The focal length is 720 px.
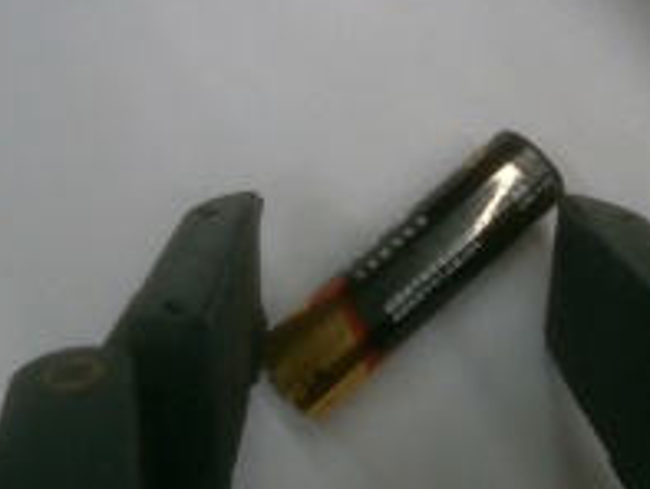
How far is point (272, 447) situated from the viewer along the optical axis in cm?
10.7

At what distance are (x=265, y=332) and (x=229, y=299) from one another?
33 mm

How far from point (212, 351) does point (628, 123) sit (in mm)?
78

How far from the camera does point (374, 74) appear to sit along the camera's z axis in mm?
115

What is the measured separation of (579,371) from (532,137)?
0.043m

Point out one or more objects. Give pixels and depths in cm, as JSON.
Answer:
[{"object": "black-and-gold cylindrical battery", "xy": [430, 275], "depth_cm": 9.9}]

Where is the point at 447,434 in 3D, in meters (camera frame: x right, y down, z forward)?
(0.018, 0.027, 0.106)

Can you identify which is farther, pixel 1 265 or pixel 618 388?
pixel 1 265

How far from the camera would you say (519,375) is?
10.6 cm

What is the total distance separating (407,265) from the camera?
0.328ft

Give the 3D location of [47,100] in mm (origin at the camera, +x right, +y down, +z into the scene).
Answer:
(-46, -24, 119)

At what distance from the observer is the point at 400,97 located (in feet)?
0.374

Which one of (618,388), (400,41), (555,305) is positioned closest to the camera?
(618,388)

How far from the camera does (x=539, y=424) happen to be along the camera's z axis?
10.5cm

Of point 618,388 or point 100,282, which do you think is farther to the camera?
point 100,282

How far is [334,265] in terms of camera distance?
0.111 metres

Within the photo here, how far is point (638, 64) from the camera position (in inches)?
4.41

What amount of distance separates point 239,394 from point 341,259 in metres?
0.035
